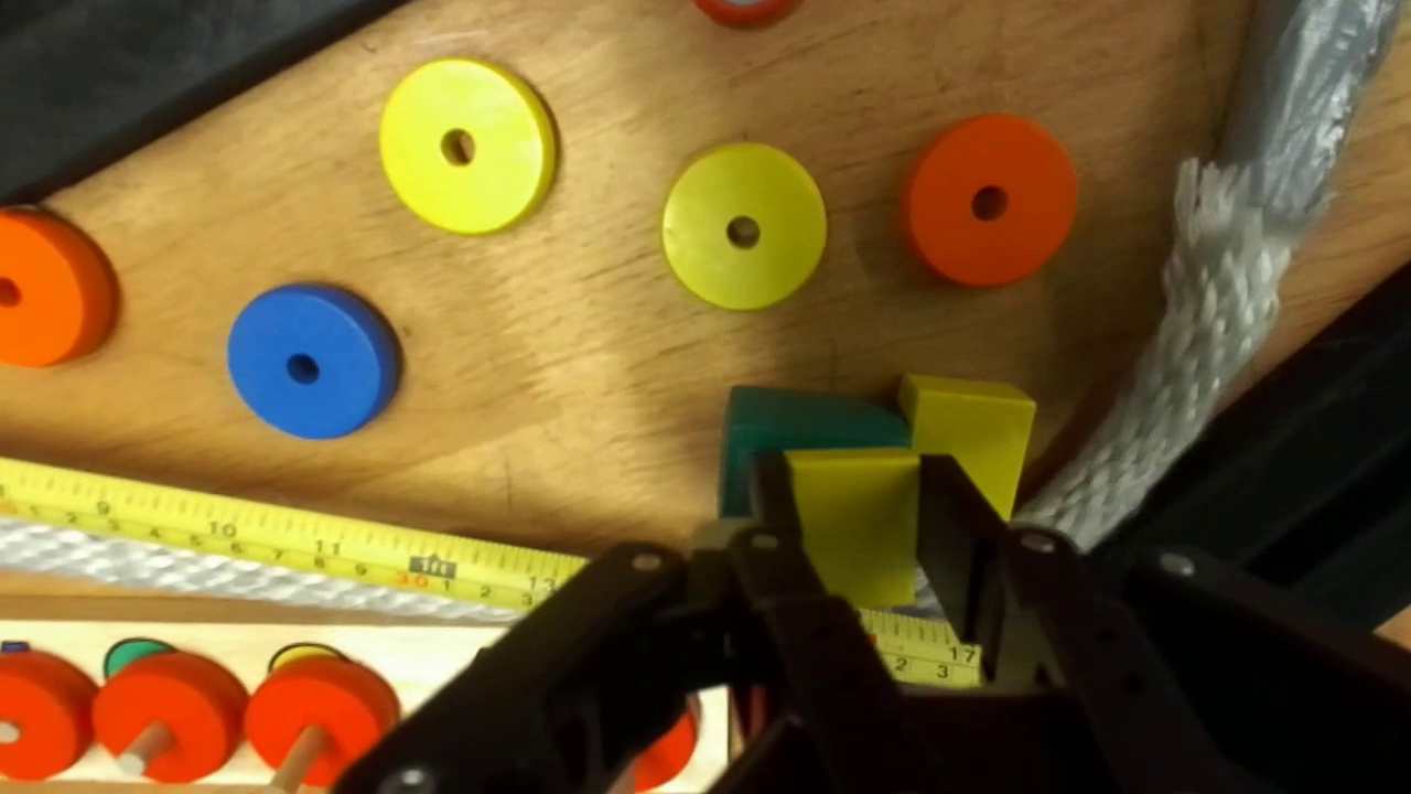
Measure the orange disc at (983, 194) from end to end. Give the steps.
Real size ~ 3.6 cm
Edges: (929, 148), (1053, 254)
Size in the image = sqrt((1053 - 929)**2 + (254 - 148)**2) = 163 px
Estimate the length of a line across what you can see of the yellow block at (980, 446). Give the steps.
Real size ~ 2.6 cm
Edges: (912, 430), (1024, 456)
Size in the image = sqrt((1024 - 912)**2 + (456 - 430)**2) = 115 px
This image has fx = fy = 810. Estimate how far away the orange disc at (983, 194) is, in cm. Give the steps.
Distance from the camera = focal length * real size / size in the image = 810 * 3.6 / 163 = 17.9 cm
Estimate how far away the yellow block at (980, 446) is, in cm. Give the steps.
Distance from the camera = focal length * real size / size in the image = 810 * 2.6 / 115 = 18.3 cm
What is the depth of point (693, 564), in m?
0.129
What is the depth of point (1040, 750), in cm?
8.7
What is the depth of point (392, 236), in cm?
19.0
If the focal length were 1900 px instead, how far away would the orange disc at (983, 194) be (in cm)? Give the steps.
Distance from the camera = focal length * real size / size in the image = 1900 * 3.6 / 163 = 42.0 cm
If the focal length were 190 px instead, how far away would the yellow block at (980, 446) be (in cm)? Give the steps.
Distance from the camera = focal length * real size / size in the image = 190 * 2.6 / 115 = 4.3 cm
